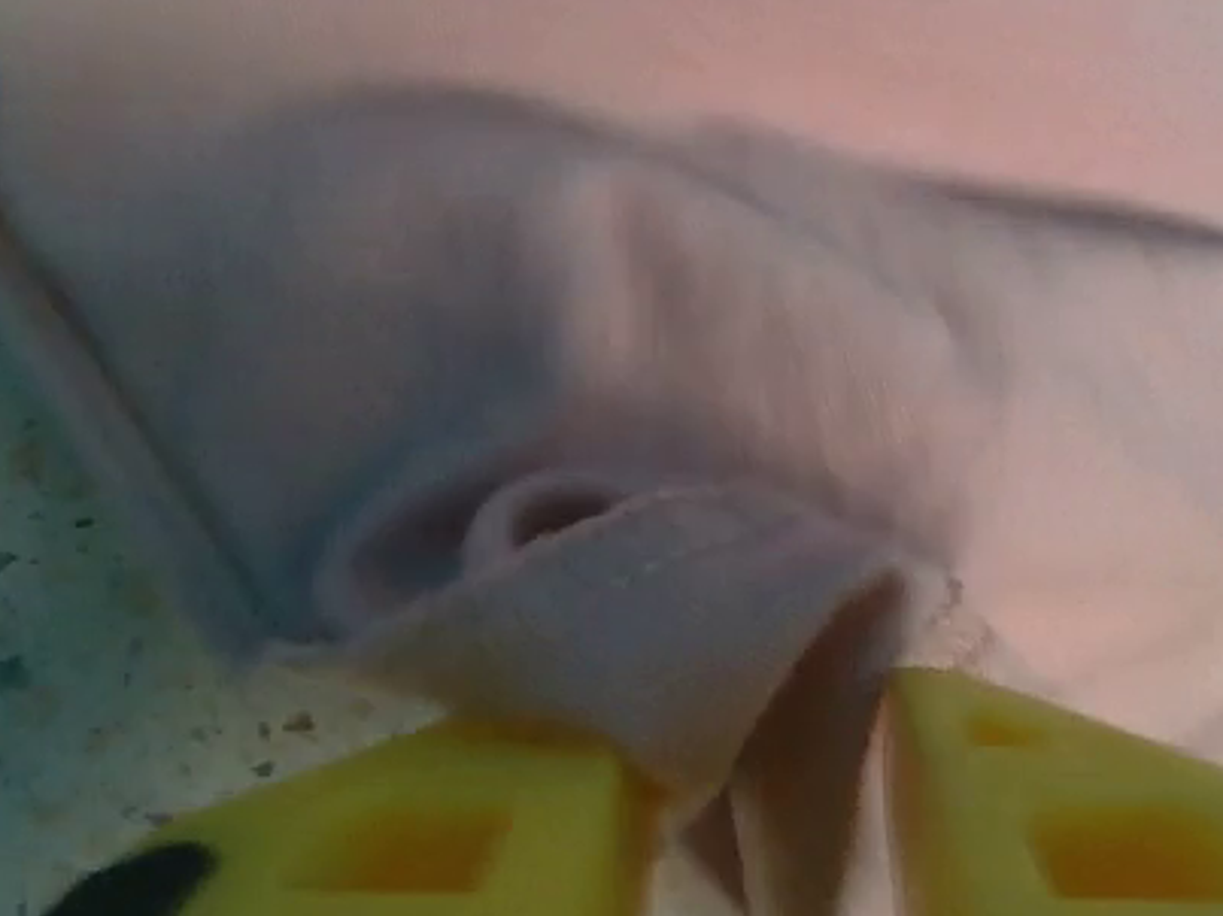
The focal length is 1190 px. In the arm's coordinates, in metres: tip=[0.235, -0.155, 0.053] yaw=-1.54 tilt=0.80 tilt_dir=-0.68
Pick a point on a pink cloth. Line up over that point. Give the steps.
Pink cloth: pixel (699, 147)
Going straight down, the gripper lands at: (771, 729)
Error right in the picture ≈ 0.014 m (measured parallel to the ground, though from here the point appears left of the landing spot)
Error up in the picture ≈ 0.056 m
Picture right, in the arm's axes = (cos(yaw), sin(yaw)) = (cos(-1.54), sin(-1.54)) = (0.031, -1.000)
Picture up, in the arm's axes = (-sin(yaw), cos(yaw)) = (1.000, 0.031)
Move = error right × picture right + error up × picture up = 0.014 × (0.031, -1.000) + 0.056 × (1.000, 0.031) = (0.056, -0.012) m
Target = tip + move = (0.235, -0.155) + (0.056, -0.012) = (0.291, -0.167) m
Distance to move = √(0.056² + (-0.012)²) = 0.057 m
Lined up before the move (within 0.02 m)? 0.057 ≥ 0.02, so no
